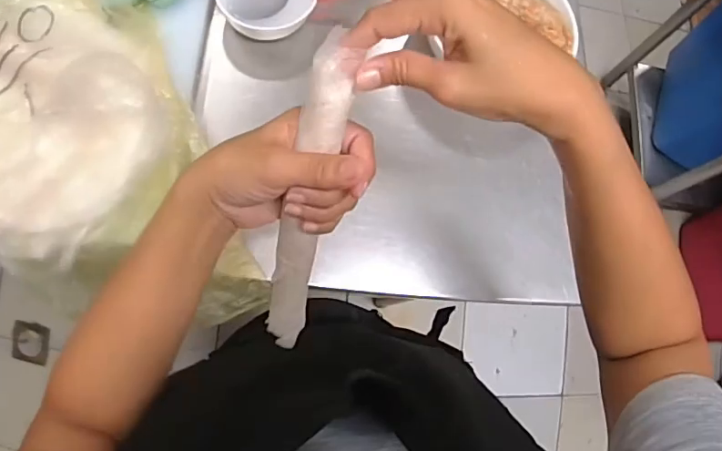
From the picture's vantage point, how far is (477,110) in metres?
0.269

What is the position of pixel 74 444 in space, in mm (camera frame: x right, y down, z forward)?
(-177, 147, 305)

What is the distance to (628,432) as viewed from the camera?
0.284 meters

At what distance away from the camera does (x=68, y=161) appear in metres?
0.447

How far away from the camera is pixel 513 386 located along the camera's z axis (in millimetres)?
1411

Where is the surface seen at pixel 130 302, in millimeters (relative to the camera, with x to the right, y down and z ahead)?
(-146, 52, 334)

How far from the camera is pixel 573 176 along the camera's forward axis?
29.2 centimetres

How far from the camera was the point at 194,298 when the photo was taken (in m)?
0.356

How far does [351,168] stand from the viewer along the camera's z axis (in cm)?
29.1

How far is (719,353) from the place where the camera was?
4.739ft

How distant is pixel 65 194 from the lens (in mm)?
450

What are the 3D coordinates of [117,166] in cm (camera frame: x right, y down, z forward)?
(-21.2, -4.9, 45.4)
